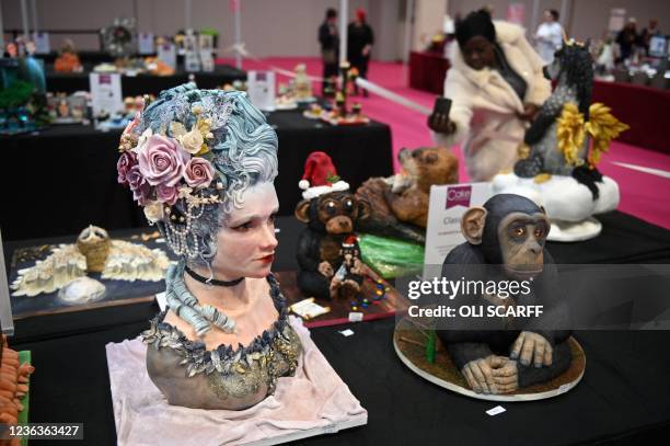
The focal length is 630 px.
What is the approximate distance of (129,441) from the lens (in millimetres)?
1221

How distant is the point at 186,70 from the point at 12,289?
3.93m

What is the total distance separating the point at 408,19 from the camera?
8805mm

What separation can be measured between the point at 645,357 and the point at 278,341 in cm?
99

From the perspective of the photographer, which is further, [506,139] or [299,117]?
[299,117]

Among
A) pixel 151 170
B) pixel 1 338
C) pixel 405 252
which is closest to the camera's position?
pixel 151 170

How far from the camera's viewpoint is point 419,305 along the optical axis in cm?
151

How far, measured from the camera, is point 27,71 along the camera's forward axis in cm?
322

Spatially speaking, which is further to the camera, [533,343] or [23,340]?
[23,340]

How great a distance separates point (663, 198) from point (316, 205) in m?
2.04

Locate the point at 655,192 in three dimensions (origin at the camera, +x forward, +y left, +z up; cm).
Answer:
(312, -159, 15)

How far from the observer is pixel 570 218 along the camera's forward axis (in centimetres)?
239

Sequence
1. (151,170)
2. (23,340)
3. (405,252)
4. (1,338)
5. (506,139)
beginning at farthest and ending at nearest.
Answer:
(506,139) > (405,252) > (23,340) > (1,338) > (151,170)

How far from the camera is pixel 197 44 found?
18.3ft

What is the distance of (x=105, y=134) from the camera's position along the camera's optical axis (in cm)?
329

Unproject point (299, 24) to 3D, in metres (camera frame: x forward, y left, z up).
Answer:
(12.03, 0.68, 3.81)

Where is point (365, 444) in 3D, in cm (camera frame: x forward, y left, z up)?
(128, -6, -45)

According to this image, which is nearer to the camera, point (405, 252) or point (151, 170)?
point (151, 170)

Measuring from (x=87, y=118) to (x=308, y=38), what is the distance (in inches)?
360

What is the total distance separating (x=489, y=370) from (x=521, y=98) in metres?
1.86

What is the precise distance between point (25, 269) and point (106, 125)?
4.99 ft

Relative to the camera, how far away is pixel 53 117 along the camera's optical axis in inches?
140

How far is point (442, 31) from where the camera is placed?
9.87 metres
